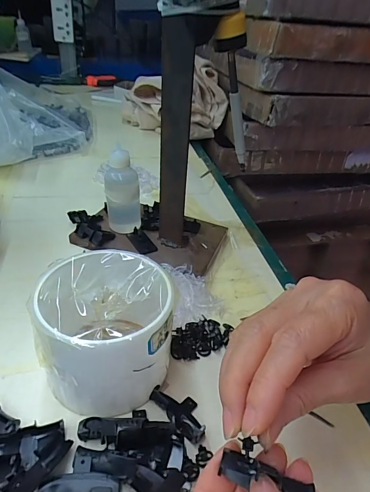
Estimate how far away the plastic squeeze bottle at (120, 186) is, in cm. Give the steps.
Opposite edges: (118, 148), (126, 234)
True size ≈ 9.1 cm
Apparent size = √((126 - 118)² + (234 - 148)²) = 86 px
Focal length ≈ 340 px
Distance from the camera = focal length · true size / apparent size = 340 · 9.1 / 86 = 36.0 cm
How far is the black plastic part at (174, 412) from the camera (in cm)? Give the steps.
Opposite edges: (155, 388), (202, 440)
True size ≈ 4.6 cm
Apparent size = √((202 - 155)² + (440 - 388)²) = 70 px
Distance from the camera = focal length · true size / apparent size = 340 · 4.6 / 70 = 22.3 cm
